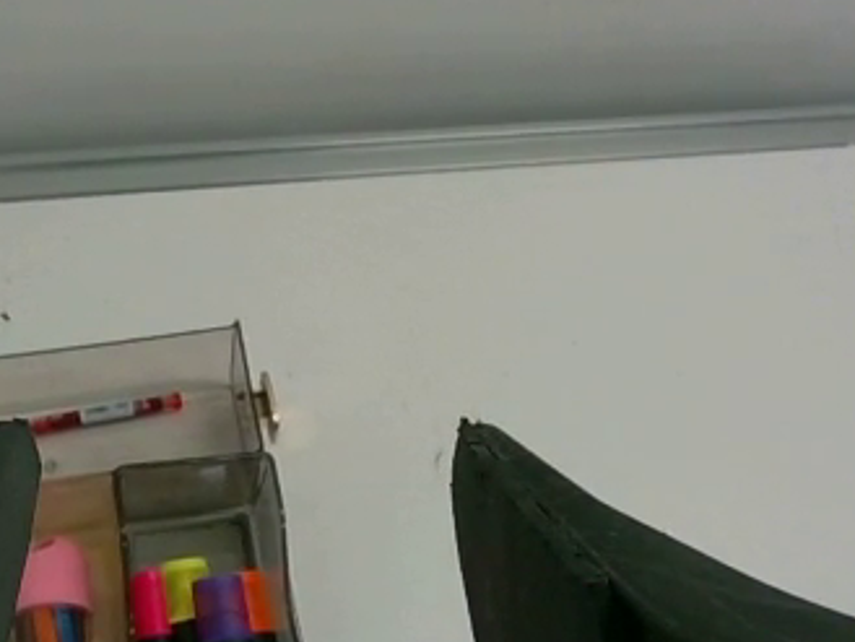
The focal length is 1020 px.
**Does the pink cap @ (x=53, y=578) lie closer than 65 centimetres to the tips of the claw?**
Yes

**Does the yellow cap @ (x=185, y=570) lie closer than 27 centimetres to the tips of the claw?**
No

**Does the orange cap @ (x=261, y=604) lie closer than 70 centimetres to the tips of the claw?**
Yes

